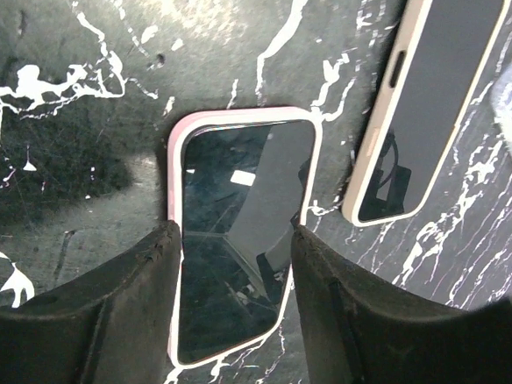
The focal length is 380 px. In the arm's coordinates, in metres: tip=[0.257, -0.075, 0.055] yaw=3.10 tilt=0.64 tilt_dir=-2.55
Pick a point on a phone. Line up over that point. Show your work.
Phone: pixel (243, 152)
Going straight down, the gripper lands at: (204, 199)
Error right in the image ≈ 0.019 m
Error up in the image ≈ 0.019 m
Image right, in the arm's axes = (cos(yaw), sin(yaw)) = (cos(3.10), sin(3.10)) = (-0.999, 0.042)
Image up, in the arm's axes = (-sin(yaw), cos(yaw)) = (-0.042, -0.999)
Move = error right × image right + error up × image up = 0.019 × (-0.999, 0.042) + 0.019 × (-0.042, -0.999) = (-0.020, -0.018) m
Goal = tip + move = (0.257, -0.075) + (-0.020, -0.018) = (0.237, -0.093) m
Length of the move = √((-0.020)² + (-0.018)²) = 0.027 m
Lined up to begin with (within 0.02 m)? 0.027 ≥ 0.02, so no
